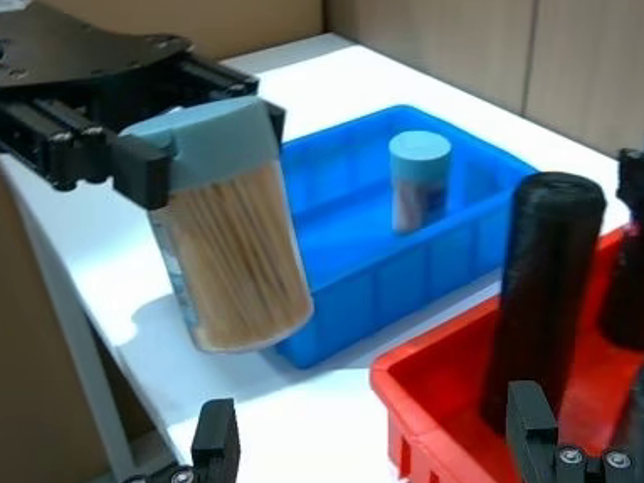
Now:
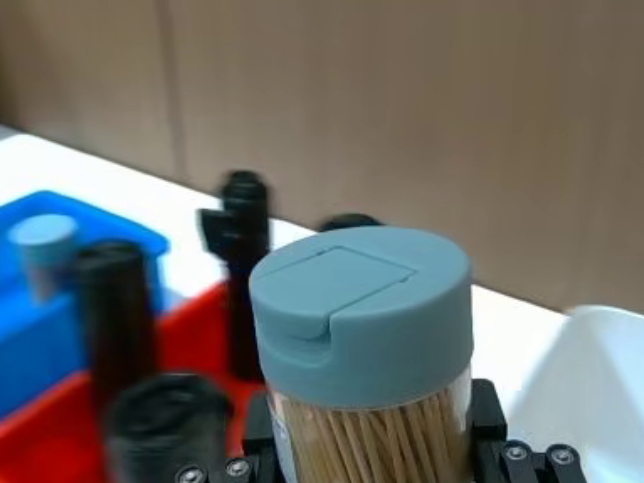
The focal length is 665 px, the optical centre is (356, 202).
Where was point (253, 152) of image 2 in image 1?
[622, 89]
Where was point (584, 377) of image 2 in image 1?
out of view
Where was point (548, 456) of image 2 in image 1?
on the gripper
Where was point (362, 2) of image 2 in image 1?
out of view
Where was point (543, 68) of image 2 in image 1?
out of view
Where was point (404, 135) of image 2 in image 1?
out of view
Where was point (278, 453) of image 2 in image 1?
on the gripper
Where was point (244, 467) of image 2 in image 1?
on the gripper
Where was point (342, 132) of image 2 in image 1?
out of view
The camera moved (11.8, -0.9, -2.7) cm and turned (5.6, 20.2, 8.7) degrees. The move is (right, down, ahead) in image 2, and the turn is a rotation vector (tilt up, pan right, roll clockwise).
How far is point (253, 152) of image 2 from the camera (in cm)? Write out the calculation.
Match in image 1: (622, 89)
Lens distortion: small
With the camera's turn undone = (622, 89) rotated by (-5.6, -20.2, -8.7) degrees = (360, 142)
Disparity in x = 360 - 253 = 107 px
Pixels from centre = 360 - 356 = 4 px
Depth = (focal length * move right - pixels from centre * move ahead) / disparity = (665 * 11.8 - 4 * (-2.7)) / 107 = (7847 - (-10.8)) / 107 = 7857.8 / 107 = 73.4 cm
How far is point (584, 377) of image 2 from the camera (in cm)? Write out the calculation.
Match in image 1: out of view, so can't triangulate
Estimated depth ≈ 41.5 cm
